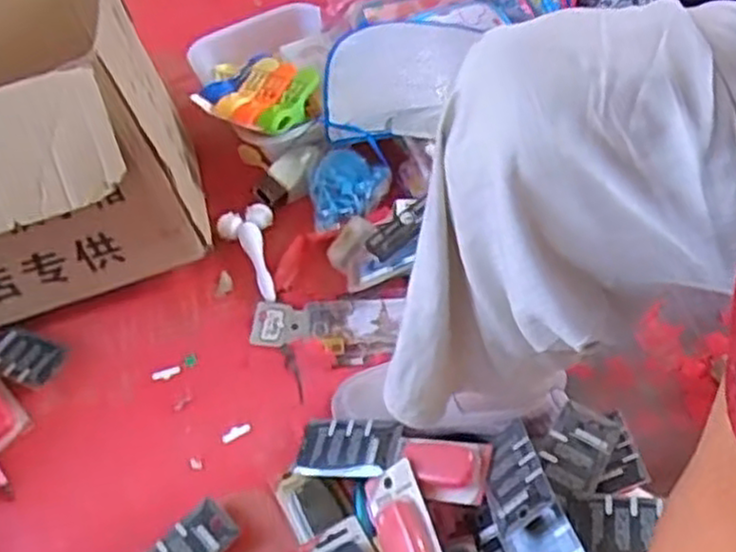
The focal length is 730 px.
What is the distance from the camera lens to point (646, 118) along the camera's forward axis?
1.128 ft

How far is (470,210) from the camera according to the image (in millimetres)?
415

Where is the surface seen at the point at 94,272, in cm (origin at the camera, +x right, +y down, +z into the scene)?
(-30.3, -0.5, 87.3)

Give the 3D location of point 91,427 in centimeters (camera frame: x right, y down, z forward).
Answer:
(-28.3, 15.7, 81.4)

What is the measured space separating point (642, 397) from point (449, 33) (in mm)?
559

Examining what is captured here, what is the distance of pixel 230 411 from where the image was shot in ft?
2.620

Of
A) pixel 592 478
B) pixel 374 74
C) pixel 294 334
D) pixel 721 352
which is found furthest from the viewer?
pixel 374 74

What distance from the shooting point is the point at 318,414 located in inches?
30.65

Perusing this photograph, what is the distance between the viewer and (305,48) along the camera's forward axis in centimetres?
107.2

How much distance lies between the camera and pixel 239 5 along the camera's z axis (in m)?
1.314

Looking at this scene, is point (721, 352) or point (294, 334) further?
point (294, 334)

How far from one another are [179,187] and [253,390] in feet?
0.776

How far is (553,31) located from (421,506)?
1.406 feet

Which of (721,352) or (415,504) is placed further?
(721,352)

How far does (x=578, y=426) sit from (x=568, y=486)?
56 millimetres

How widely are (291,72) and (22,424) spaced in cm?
51.5

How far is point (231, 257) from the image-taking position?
3.019 ft

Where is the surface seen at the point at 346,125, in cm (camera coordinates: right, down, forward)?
(-2.4, -18.7, 91.5)

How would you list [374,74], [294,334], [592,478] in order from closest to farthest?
1. [592,478]
2. [294,334]
3. [374,74]

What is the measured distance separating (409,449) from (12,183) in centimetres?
42.6

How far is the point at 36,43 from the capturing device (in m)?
0.965

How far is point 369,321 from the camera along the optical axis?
2.676 ft

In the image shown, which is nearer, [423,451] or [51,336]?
[423,451]
